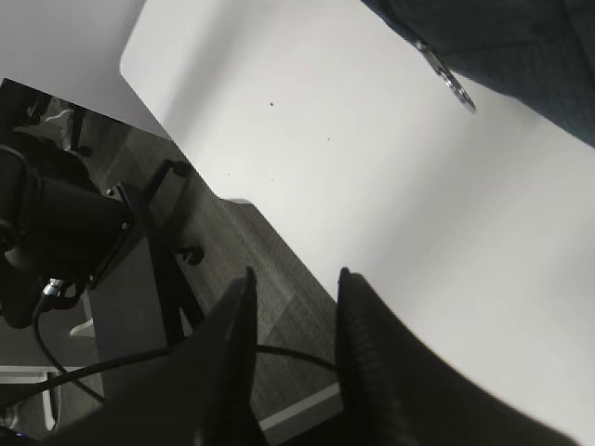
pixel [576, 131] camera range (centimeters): 22.5
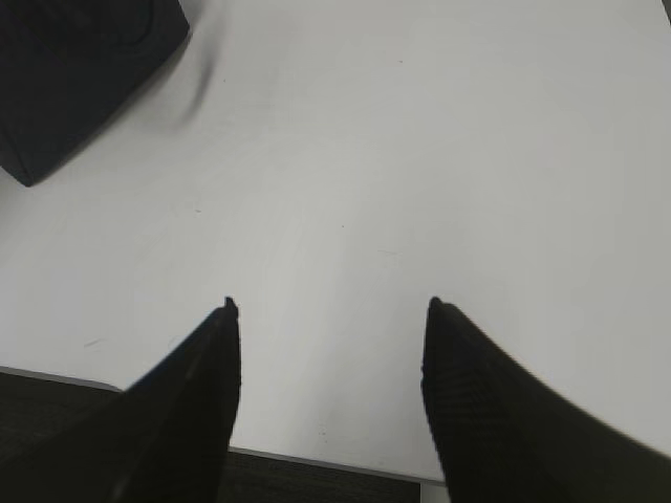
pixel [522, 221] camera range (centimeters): 41.3
